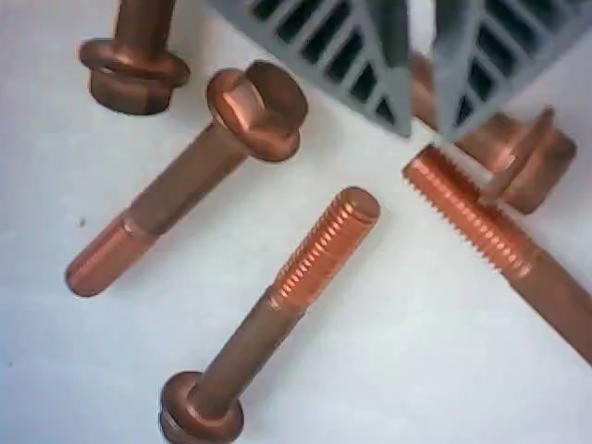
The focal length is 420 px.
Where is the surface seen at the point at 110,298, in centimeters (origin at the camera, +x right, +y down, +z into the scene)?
(-6.0, 2.8, 14.5)

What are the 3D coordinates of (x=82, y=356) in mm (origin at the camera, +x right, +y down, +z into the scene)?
(-66, 46, 138)

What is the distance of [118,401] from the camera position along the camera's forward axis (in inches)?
5.38

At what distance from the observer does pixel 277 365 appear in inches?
5.80

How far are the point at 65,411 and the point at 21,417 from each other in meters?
0.012

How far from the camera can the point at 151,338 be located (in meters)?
0.144

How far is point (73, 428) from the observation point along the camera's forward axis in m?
0.131

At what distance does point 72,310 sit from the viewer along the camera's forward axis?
141 mm

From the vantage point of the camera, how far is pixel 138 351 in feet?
0.468

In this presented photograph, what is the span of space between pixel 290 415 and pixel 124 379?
57 mm

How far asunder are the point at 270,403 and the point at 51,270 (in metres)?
0.087

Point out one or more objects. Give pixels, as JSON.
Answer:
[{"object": "bolts", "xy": [278, 306]}]

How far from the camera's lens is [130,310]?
0.145 metres

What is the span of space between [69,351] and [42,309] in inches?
0.66

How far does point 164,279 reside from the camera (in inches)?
5.90
